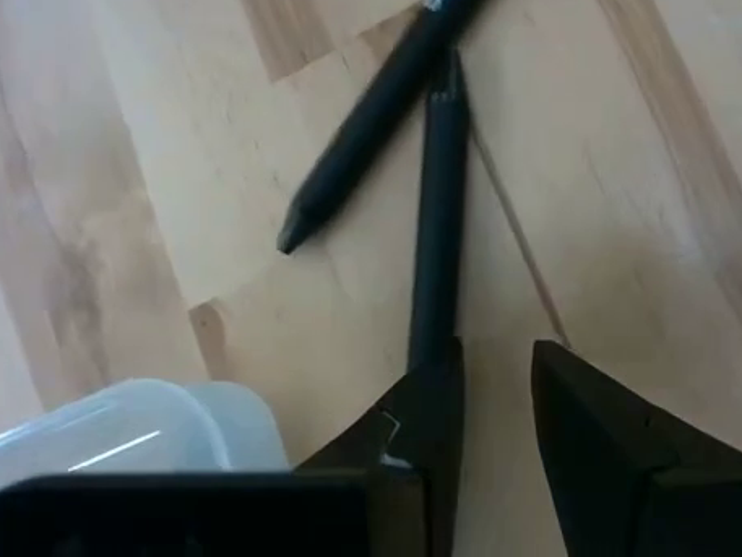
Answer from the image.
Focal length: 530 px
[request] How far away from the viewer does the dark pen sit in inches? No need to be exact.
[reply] 5 in
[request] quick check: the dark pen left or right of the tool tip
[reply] Left
